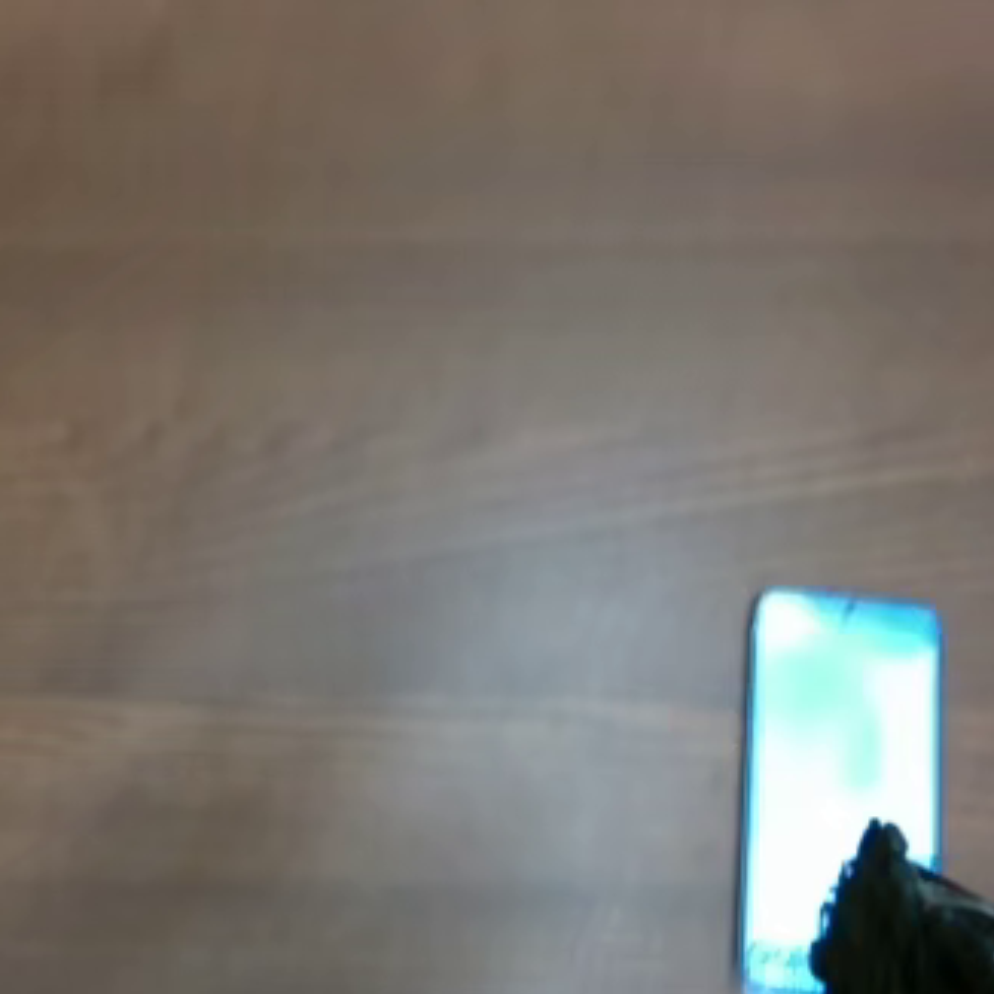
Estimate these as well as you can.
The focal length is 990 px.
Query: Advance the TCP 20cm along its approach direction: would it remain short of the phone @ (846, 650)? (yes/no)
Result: Yes
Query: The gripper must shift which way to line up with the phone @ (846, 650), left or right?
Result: Right
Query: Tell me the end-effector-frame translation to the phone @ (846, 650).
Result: Right 19.2cm, down 14.3cm, forward 27.5cm
